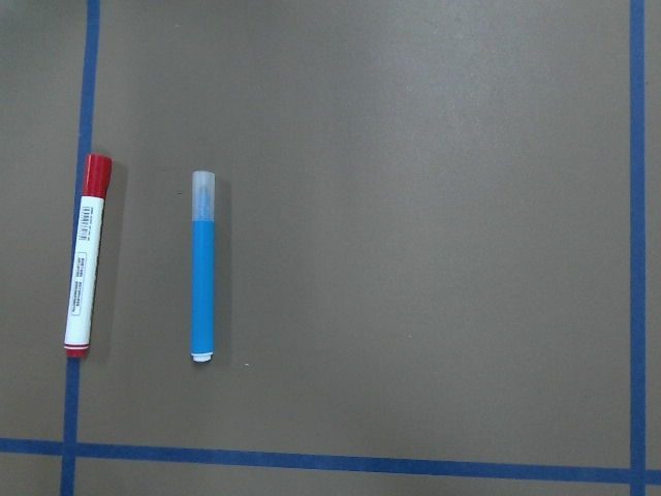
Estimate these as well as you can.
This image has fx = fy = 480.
Prompt: How far off is the spot at pixel (146,235) from whoever took this picture?
Response: 35.0cm

Prompt: How far would I have to move to get from the spot at pixel (437,381) to the spot at pixel (618,62) in a straight line?
Response: 26.1cm

Prompt: The spot at pixel (449,307) is how far from the camera?
Response: 33.4cm

Prompt: distance camera the spot at pixel (462,93)
Response: 34.4cm

Prompt: What is the distance between the camera and the spot at pixel (618,62)?
Response: 33.9cm

Prompt: Could you estimate how far the spot at pixel (321,381) is from the camera?
Response: 33.5cm

Prompt: depth of the spot at pixel (437,381)
Response: 33.0cm

